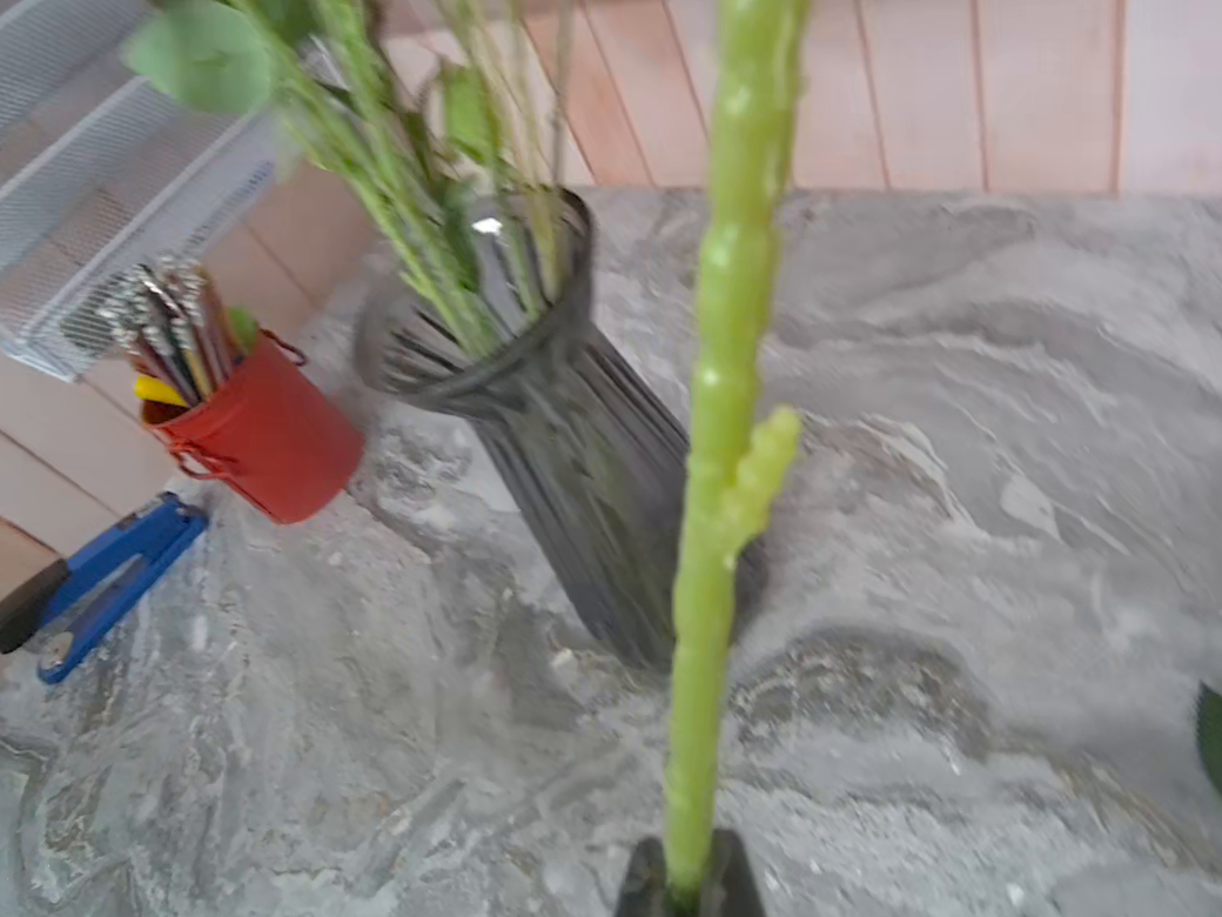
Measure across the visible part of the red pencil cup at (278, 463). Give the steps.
Physical size ≈ 11.0 cm
Edges: (222, 386), (314, 513)
Size in the image = √((314 − 222)² + (513 − 386)²) = 157 px
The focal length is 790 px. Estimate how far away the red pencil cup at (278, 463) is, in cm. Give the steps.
Depth = focal length × physical size ÷ size in the image = 790 × 11.0 ÷ 157 = 55.4 cm
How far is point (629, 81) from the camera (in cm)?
63.7
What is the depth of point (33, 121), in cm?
56.4
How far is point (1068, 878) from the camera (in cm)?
29.6
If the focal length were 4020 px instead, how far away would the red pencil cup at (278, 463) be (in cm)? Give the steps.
Depth = focal length × physical size ÷ size in the image = 4020 × 11.0 ÷ 157 = 281.7 cm
